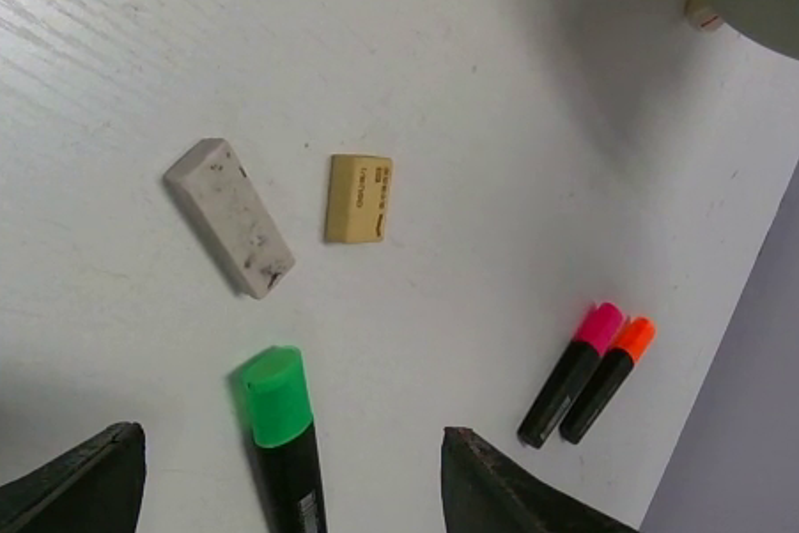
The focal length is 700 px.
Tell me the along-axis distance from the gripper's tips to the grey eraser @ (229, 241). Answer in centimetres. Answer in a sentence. Ignoring sideways offset, the grey eraser @ (229, 241) is ahead of the fingertips along the gripper's pointing direction by 9.3 centimetres.
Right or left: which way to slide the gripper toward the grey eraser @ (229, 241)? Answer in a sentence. From the hand's current position, the grey eraser @ (229, 241) is to the left.
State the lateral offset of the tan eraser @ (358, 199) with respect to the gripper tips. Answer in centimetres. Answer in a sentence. Relative to the jaws, the side-to-side position of the tan eraser @ (358, 199) is 2.1 centimetres right.
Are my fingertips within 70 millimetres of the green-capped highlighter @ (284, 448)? No
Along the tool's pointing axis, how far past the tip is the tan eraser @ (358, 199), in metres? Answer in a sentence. The forward offset of the tan eraser @ (358, 199) from the gripper's fingertips along the gripper's axis is 0.132 metres.
